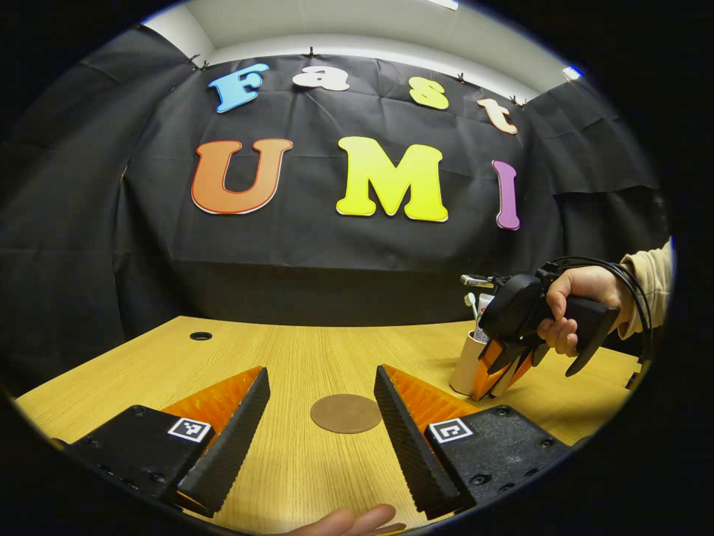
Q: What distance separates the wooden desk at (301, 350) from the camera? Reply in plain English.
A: The wooden desk at (301, 350) sits 439 mm from the camera.
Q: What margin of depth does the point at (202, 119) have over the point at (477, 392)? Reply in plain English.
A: The extra depth of the point at (202, 119) over the point at (477, 392) is 264 mm.
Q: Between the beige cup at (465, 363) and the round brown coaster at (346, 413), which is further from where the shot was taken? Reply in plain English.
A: Measured from the camera, the farther of the round brown coaster at (346, 413) and the beige cup at (465, 363) is the beige cup.
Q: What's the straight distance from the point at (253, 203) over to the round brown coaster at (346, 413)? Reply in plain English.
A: Taking depth into account, the point at (253, 203) and the round brown coaster at (346, 413) are 593 mm apart.
